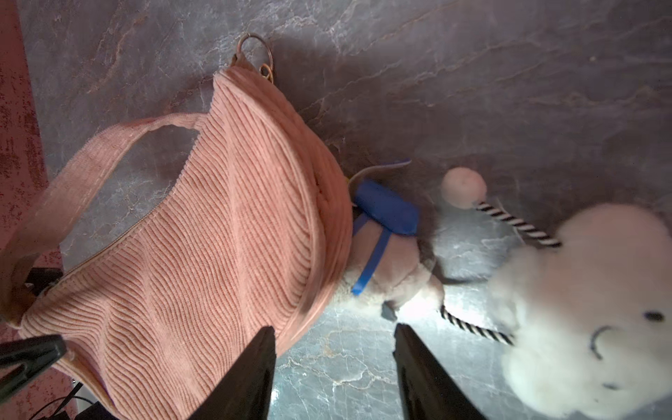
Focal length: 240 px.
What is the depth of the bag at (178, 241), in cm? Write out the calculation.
True span ≈ 17.8 cm
Endpoints: (83, 147), (286, 349)
Span in the image = sqrt((286 - 83)^2 + (349 - 147)^2) = 286 px
Distance from the camera = focal length * true span / span in the image = 240 * 17.8 / 286 = 14.9 cm
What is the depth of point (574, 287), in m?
0.10
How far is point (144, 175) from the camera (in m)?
0.30
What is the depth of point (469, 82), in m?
0.14
